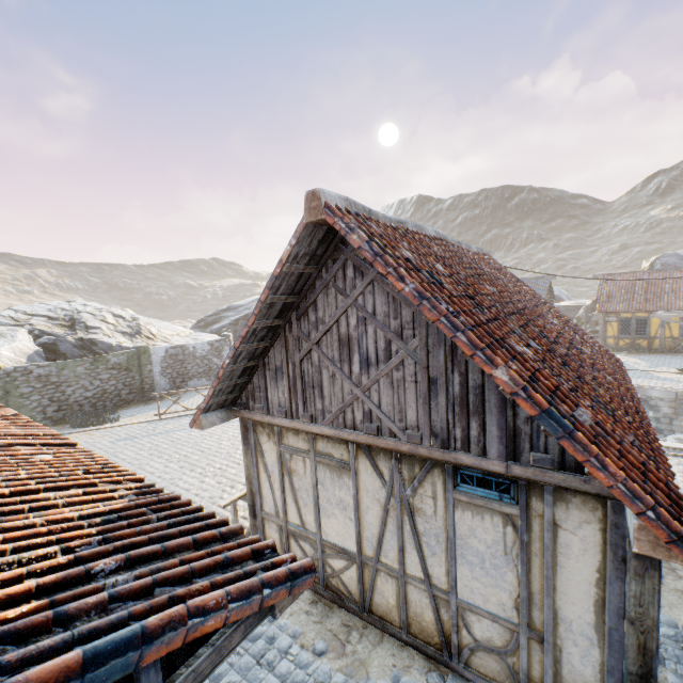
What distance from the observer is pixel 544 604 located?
12.1ft

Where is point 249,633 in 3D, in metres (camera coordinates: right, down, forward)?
(-0.53, 1.66, 1.94)

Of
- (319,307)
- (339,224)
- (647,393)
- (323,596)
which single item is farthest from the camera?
(647,393)

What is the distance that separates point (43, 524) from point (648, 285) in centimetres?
3387

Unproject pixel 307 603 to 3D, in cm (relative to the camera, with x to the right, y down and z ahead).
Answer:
(-55, 431, 561)

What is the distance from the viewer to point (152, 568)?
2043 millimetres

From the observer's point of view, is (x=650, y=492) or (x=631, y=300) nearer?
(x=650, y=492)

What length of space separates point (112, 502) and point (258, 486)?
143 inches

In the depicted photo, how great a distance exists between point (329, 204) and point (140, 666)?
3.66m

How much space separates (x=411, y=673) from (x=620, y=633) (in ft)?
8.54

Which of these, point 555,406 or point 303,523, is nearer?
point 555,406

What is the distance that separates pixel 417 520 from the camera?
14.8 feet

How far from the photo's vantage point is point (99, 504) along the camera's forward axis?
2.90 meters

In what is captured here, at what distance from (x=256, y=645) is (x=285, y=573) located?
4.18 meters

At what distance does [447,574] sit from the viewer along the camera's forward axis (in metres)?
4.35

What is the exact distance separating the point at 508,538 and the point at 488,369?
231cm

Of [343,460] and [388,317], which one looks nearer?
[388,317]

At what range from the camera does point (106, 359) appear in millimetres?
18453

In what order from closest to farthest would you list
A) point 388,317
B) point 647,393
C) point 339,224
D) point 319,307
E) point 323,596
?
point 339,224
point 388,317
point 319,307
point 323,596
point 647,393

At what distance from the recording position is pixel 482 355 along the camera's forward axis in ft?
9.44

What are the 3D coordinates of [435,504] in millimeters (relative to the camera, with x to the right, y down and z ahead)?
(1196, 2061, 4324)

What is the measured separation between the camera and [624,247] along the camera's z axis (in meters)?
79.8

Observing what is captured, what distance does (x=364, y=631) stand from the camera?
507 centimetres
